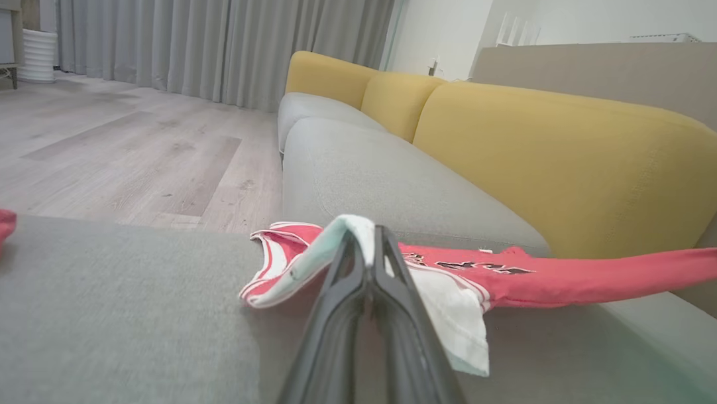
What's the distance between point (460,59) and point (274,80), in meters?
Estimated: 2.1 meters.
How far does point (274,80) lie from the point of view of this shot, in meters?
The camera is 3.4 meters from point (274,80).
Estimate the real-world distance between point (168,309) and point (152,113). Use meters.
I get 2.5 meters.
Would you say point (440,144) lies more than 3 meters from where the camera is? (yes/no)
No.
